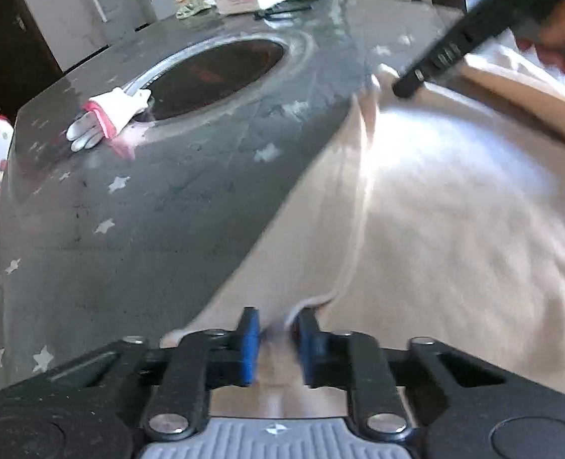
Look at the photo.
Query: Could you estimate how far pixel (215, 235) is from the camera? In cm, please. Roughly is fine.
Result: 25 cm
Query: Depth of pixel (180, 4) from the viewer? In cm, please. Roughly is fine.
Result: 84 cm
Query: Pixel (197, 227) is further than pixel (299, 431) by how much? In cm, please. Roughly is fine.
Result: 20 cm
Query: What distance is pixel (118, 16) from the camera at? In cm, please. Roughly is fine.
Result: 335 cm
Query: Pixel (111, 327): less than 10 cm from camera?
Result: No
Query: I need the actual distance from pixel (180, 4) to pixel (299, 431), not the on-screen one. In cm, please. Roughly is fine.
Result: 104 cm
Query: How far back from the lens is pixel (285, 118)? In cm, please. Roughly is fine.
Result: 33 cm
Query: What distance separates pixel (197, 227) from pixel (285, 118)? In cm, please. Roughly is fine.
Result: 13 cm
